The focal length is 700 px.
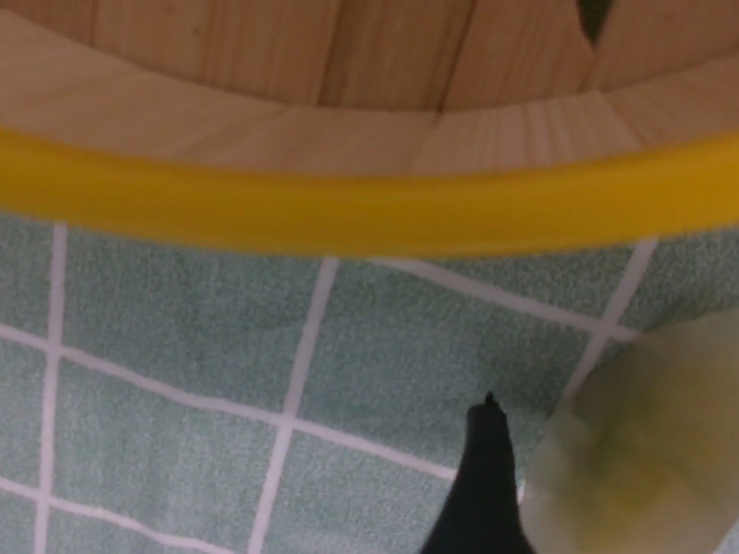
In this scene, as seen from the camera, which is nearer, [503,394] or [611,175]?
[611,175]

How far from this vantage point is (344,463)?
138 mm

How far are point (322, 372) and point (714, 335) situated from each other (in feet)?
0.22

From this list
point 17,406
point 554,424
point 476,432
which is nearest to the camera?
point 476,432

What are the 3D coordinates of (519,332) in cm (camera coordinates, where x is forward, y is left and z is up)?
(11.9, -2.6, -1.0)

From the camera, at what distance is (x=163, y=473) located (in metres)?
0.15

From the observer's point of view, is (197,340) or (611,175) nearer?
(611,175)

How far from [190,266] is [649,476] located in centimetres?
8.4

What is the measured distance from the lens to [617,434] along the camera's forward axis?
0.365 ft

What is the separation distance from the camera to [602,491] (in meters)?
0.11

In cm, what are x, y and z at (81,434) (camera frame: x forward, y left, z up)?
(14.8, 6.0, -3.3)

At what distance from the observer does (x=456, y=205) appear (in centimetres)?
4.7

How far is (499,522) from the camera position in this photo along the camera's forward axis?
0.271 ft

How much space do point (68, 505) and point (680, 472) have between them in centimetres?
12.7

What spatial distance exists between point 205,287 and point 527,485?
67mm

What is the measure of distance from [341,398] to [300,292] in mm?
23

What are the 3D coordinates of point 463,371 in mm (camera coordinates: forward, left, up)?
(125, -17, -17)

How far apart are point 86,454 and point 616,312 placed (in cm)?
11.1

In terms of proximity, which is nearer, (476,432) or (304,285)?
(476,432)

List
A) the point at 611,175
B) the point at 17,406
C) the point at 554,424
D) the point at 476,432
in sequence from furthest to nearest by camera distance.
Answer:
1. the point at 17,406
2. the point at 554,424
3. the point at 476,432
4. the point at 611,175

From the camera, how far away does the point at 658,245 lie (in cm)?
10.9

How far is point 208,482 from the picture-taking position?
0.481 feet

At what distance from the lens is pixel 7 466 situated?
15.6 centimetres
